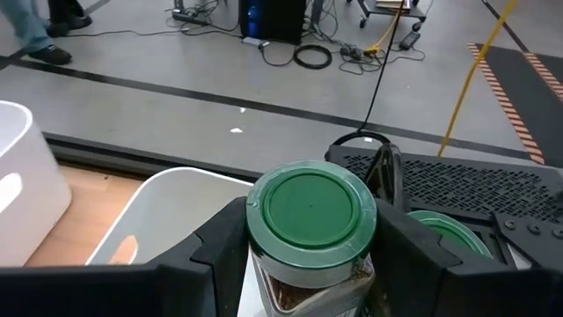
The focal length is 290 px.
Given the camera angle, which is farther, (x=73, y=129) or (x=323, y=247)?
(x=73, y=129)

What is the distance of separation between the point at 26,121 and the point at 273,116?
4.702ft

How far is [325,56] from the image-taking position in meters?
2.071

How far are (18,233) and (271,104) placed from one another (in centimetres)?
153.3

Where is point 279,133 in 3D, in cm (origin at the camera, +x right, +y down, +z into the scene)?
(-2.0, -14.0, 151.4)

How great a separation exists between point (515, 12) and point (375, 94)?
2.789m

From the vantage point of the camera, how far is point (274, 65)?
194.5 centimetres

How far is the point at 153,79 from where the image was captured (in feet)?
5.664

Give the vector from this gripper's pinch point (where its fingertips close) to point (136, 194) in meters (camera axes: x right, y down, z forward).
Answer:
(-0.086, -0.001, 0.037)

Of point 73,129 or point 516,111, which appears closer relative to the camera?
point 73,129

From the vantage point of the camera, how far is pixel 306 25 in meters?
2.233

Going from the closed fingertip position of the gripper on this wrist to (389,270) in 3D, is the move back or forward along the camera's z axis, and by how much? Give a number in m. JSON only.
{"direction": "back", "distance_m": 0.027}

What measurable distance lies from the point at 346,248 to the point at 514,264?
21.3cm

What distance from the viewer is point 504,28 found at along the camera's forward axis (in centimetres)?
289.2

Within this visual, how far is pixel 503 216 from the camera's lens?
240 mm

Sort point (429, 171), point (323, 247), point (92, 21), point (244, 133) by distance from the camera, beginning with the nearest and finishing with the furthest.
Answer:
point (323, 247), point (429, 171), point (244, 133), point (92, 21)

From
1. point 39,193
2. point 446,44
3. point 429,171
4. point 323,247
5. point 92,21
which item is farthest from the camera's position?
point 446,44

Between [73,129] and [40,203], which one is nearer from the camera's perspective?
[40,203]

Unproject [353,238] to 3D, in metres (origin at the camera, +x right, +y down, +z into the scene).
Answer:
(0.021, 0.024, 0.086)

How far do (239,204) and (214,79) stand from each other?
1810 mm

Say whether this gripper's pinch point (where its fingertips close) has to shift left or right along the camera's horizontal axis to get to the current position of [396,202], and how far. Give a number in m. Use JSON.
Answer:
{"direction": "right", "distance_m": 0.080}

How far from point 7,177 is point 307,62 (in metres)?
1.983

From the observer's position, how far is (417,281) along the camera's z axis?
0.068m

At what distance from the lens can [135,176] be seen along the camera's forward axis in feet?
0.829

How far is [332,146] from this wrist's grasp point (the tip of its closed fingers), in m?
0.598

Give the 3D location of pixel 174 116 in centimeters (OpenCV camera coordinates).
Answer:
(-58.3, -23.2, 152.4)

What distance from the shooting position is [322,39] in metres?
2.248
